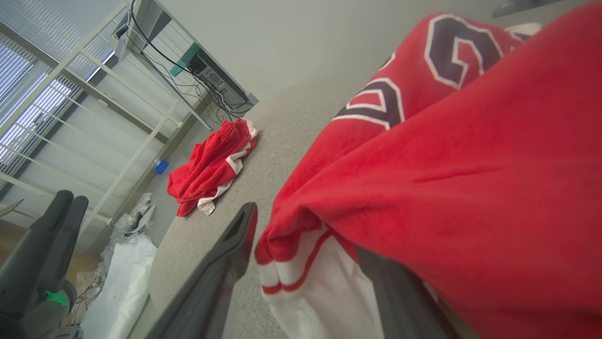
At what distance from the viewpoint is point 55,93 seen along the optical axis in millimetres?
1514

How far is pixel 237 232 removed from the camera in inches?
3.48

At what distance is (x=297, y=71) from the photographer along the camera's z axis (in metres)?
0.78

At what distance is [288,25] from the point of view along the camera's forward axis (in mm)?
644

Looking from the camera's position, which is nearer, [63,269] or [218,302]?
[218,302]

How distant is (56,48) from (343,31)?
202.5 centimetres

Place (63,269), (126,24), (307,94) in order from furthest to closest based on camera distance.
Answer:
(126,24) > (307,94) > (63,269)

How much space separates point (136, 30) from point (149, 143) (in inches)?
45.44

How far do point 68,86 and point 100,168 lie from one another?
60.2 centimetres

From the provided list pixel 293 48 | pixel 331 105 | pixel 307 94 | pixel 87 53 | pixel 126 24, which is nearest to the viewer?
pixel 331 105

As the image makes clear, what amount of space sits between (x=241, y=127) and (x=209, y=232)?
16.7 centimetres

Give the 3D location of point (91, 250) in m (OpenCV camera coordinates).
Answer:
(-1.591, 0.485, 1.715)

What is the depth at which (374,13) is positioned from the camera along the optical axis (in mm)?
514

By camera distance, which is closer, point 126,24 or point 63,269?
point 63,269

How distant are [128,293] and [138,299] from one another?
2.86 inches

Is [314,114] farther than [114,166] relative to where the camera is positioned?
No

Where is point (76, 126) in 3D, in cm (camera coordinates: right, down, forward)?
(-163.2, -43.8, 163.0)

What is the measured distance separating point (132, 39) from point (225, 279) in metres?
1.47

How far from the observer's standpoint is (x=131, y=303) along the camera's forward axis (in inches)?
41.47

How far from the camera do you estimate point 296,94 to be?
16.61 inches

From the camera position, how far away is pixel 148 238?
1323 millimetres

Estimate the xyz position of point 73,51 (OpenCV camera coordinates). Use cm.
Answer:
(-156.8, -93.2, 151.6)

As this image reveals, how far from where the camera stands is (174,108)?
1.99m
